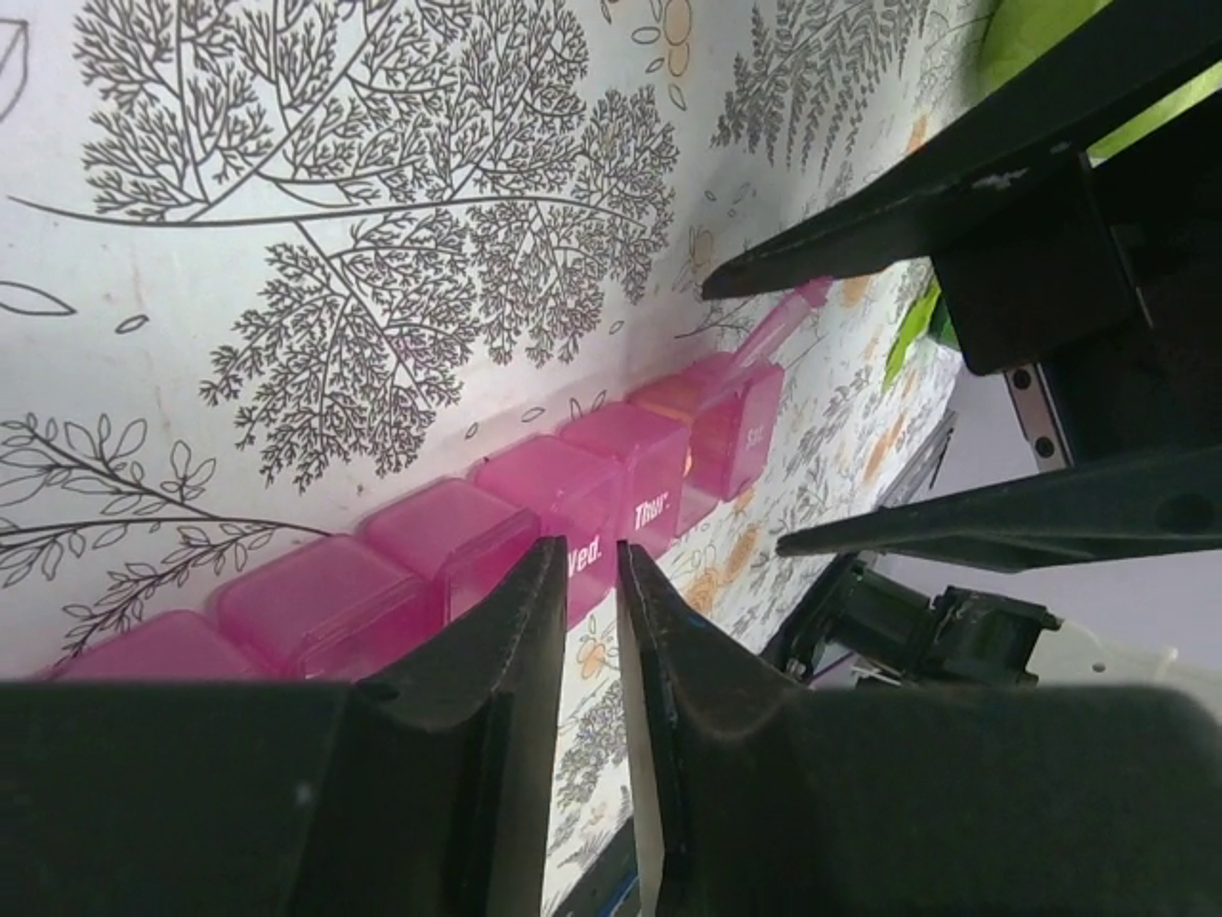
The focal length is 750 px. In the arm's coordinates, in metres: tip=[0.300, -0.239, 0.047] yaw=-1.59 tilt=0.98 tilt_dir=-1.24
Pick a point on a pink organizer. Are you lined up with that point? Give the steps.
Pink organizer: pixel (451, 533)
Where the gripper would land, going straight down: (476, 501)
Error right in the picture ≈ -0.022 m
Error up in the picture ≈ 0.014 m, after correcting for the viewing angle (in raw pixels, the point is below the landing spot)
Picture right, in the arm's axes = (cos(yaw), sin(yaw)) = (cos(-1.59), sin(-1.59)) = (-0.019, -1.000)
Picture up, in the arm's axes = (-sin(yaw), cos(yaw)) = (1.000, -0.019)
Move = error right * picture right + error up * picture up = -0.022 * (-0.019, -1.000) + 0.014 * (1.000, -0.019) = (0.014, 0.022) m
Target = tip + move = (0.300, -0.239) + (0.014, 0.022) = (0.314, -0.217) m
Distance to move = sqrt(0.014^2 + 0.022^2) = 0.026 m
Lined up (within 0.02 m)? 0.026 >= 0.02, so no
